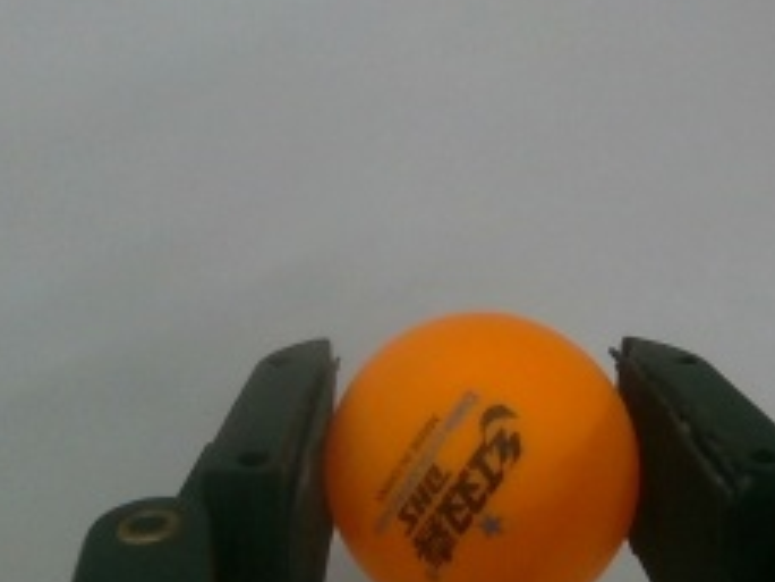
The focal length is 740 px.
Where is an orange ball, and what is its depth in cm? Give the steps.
Location: (480, 457)
Opposite edges: (372, 359), (593, 580)
Size in pixels = sqrt((593 - 372)^2 + (580 - 359)^2) = 313 px
True size ≈ 3.6 cm
Depth = focal length * true size / size in pixels = 740 * 3.6 / 313 = 8.5 cm
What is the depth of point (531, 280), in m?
0.185
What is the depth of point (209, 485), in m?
0.071
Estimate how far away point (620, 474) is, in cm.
8.4
